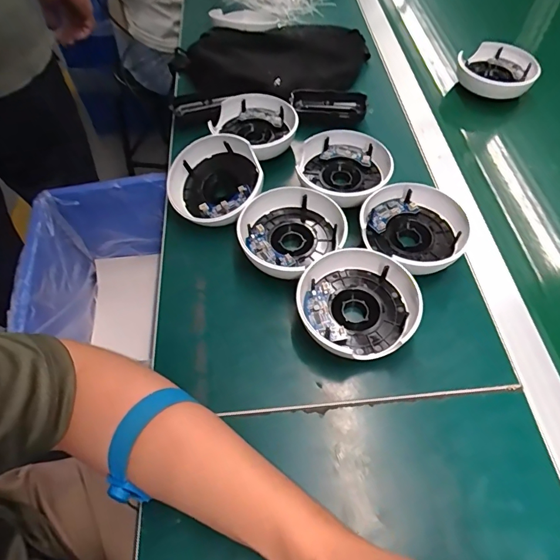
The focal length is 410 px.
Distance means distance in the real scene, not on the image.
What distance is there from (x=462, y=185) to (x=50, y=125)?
746 millimetres

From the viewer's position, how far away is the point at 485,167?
0.67 m

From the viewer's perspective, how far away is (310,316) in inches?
16.07

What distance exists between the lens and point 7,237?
785 mm

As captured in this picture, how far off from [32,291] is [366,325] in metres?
0.53

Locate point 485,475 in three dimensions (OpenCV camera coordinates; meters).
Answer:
(0.171, 0.163, 0.346)

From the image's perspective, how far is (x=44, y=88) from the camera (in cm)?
71.8

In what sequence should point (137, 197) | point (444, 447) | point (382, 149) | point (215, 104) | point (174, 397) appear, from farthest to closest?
1. point (137, 197)
2. point (215, 104)
3. point (382, 149)
4. point (444, 447)
5. point (174, 397)

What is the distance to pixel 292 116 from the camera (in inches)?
22.44

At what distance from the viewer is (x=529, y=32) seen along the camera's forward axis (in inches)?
39.61

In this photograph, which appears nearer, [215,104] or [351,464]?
[351,464]

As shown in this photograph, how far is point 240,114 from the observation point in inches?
22.85

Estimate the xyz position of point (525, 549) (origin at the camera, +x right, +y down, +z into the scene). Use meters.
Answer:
(0.186, 0.204, 0.314)

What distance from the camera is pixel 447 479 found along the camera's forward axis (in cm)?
34.6

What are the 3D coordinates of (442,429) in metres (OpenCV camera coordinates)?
(0.145, 0.133, 0.369)

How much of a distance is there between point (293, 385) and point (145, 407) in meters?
0.14

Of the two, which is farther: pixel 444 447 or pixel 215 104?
pixel 215 104

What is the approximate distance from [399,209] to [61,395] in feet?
1.28

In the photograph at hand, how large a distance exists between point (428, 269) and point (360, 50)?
451 millimetres

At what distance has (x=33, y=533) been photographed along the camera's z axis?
1.453ft

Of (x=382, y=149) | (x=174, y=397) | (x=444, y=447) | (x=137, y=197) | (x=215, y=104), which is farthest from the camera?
(x=137, y=197)

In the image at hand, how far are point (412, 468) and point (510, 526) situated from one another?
0.08 metres

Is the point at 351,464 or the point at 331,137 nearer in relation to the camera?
the point at 351,464
